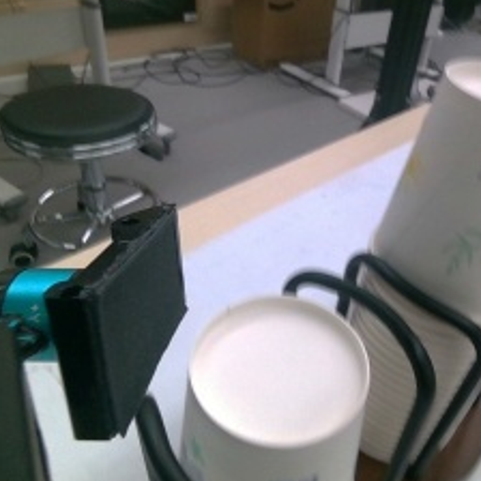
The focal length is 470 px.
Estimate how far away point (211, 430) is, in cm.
12.2
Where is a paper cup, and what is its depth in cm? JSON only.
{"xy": [280, 368], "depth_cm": 13.8}
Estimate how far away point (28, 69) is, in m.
2.121
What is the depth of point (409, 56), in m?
1.367
